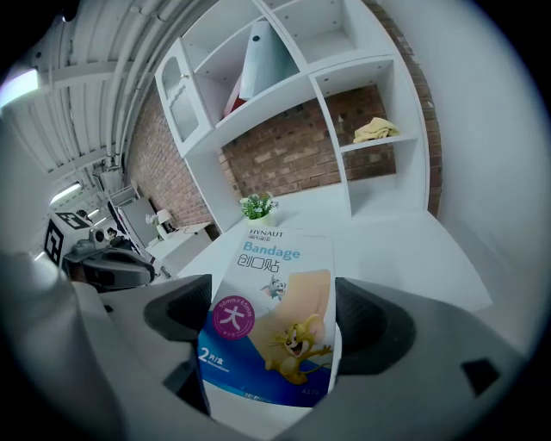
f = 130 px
* **the point at (278, 178) minus the point at (305, 313) depth:** 739 millimetres.
* **the point at (262, 251) distance from viewpoint:** 98 millimetres.
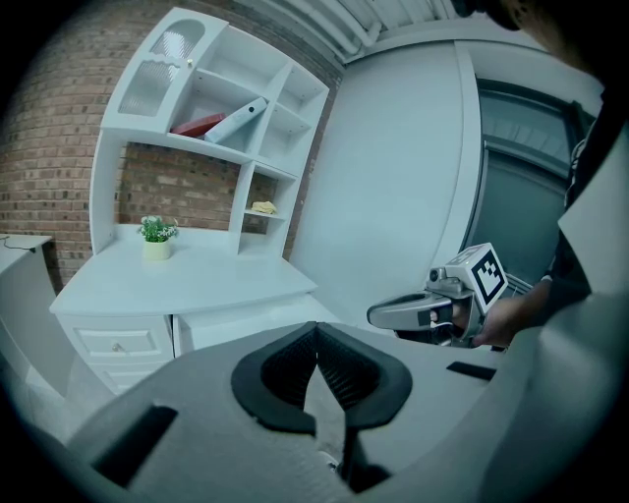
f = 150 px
* **the point at (355, 141) minus the point at (392, 377) depth:** 881 millimetres.
* **the point at (341, 155) distance from viewpoint:** 1013 millimetres.
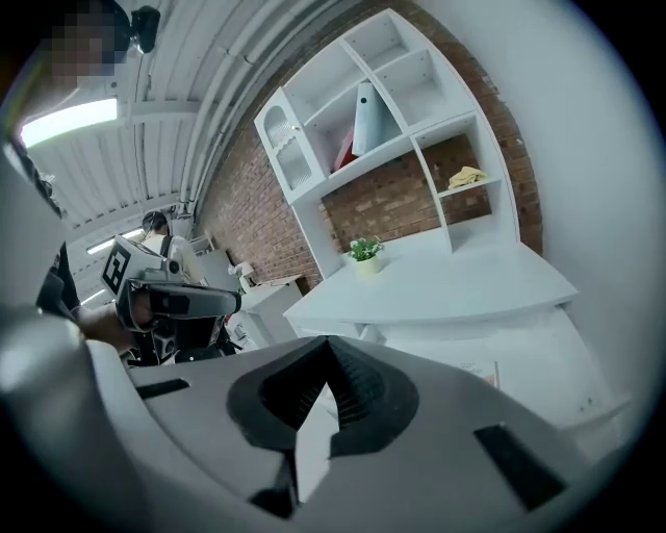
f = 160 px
* **the point at (290, 208) minus the point at (474, 275) depth:** 972 millimetres.
* **the point at (354, 205) distance from viewpoint:** 1022 millimetres.
